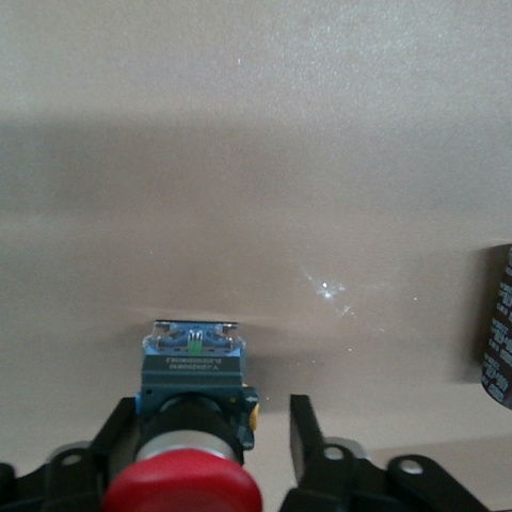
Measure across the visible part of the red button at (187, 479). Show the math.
Physical size ≈ 3.2 cm
Edge pixels: (114, 479), (253, 479)
Apparent size = 253 - 114 = 139 px
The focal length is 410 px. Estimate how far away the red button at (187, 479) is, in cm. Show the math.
Distance = focal length * physical size / apparent size = 410 * 3.2 / 139 = 9.4 cm
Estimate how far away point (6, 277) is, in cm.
15.1
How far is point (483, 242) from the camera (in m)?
0.158
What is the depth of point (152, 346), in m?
0.145
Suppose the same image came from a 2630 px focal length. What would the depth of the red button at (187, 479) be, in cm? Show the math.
Distance = focal length * physical size / apparent size = 2630 * 3.2 / 139 = 60.5 cm
